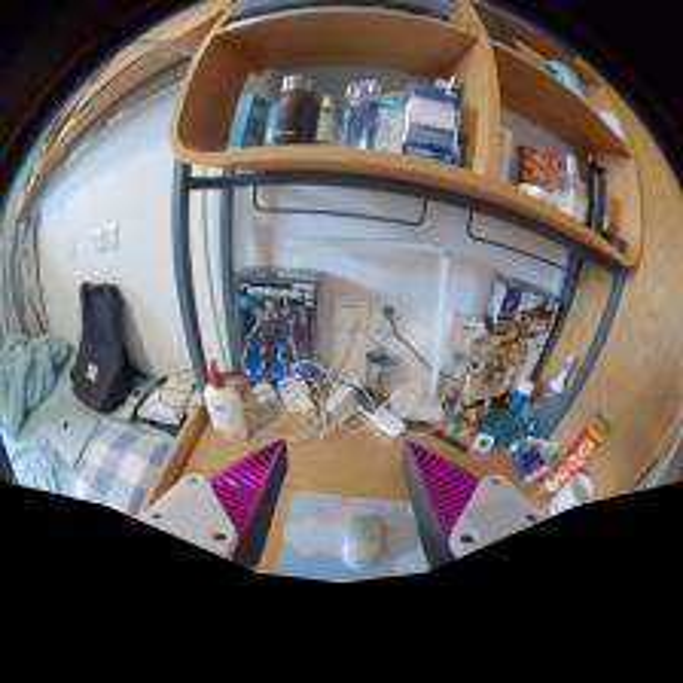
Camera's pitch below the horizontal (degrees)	32 deg
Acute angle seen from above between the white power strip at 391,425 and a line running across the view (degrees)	44 deg
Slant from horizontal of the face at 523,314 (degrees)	89 deg
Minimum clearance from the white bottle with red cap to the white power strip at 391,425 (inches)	10.2 in
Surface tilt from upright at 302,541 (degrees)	88 deg
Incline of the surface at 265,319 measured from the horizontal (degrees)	90 deg
